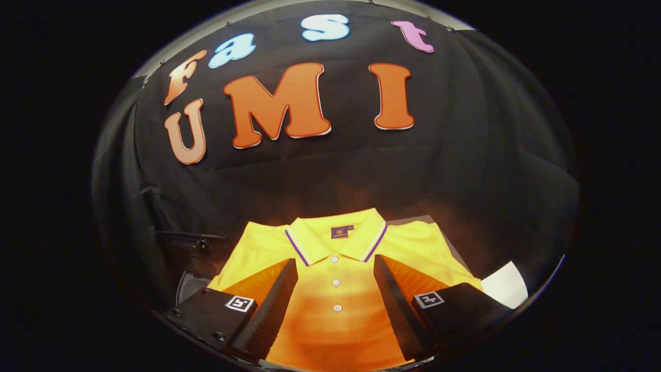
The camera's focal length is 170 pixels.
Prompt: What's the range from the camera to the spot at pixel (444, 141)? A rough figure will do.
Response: The camera is 60 cm from the spot at pixel (444, 141).

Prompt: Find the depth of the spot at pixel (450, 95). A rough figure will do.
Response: Roughly 49 cm from the viewpoint.

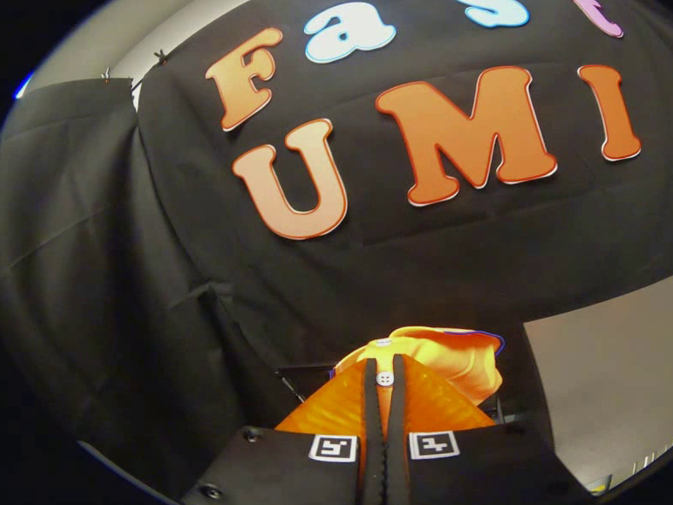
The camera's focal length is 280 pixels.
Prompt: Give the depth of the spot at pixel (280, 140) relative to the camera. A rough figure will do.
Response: Looks like 65 cm.

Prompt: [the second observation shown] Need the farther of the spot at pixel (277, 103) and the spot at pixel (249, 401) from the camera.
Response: Looks like the spot at pixel (249, 401).

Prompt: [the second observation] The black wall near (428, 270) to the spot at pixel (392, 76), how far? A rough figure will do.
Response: They're about 56 cm apart.

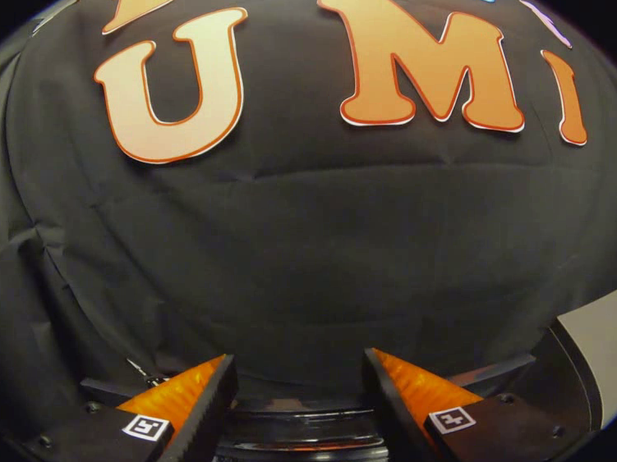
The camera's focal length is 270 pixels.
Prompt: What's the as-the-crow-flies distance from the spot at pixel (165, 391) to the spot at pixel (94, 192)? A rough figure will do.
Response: Best guess: 58 cm.

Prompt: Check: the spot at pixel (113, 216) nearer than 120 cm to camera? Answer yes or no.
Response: yes

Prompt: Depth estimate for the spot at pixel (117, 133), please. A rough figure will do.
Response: I'd say 39 cm.

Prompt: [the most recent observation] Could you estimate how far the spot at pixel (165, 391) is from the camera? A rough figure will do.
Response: It's 9 cm away.

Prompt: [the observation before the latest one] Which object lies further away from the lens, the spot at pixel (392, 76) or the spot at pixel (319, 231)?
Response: Probably the spot at pixel (319, 231).

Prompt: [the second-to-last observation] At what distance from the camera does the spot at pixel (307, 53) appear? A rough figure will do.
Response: About 52 cm from the camera.

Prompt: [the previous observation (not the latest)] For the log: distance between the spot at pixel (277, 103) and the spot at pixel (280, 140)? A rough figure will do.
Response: Looks like 12 cm.

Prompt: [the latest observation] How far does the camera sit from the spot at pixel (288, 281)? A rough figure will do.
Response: The depth is 53 cm.

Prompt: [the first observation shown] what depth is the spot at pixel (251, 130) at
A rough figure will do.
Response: It's roughly 52 cm from the lens.

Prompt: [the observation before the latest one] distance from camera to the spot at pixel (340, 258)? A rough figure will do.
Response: It's roughly 74 cm from the lens.

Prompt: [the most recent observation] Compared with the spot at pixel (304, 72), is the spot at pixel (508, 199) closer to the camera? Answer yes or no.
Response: no

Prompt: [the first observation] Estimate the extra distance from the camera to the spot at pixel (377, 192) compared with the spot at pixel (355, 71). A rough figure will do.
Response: The spot at pixel (377, 192) is farther by 24 cm.

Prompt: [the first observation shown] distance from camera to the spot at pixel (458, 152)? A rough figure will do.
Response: Estimated at 62 cm.

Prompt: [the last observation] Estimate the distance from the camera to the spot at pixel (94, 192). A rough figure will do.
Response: Estimated at 44 cm.

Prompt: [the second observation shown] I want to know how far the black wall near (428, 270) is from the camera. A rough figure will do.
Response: I'd estimate 67 cm.

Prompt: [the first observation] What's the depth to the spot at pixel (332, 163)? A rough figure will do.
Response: The spot at pixel (332, 163) sits about 62 cm away.

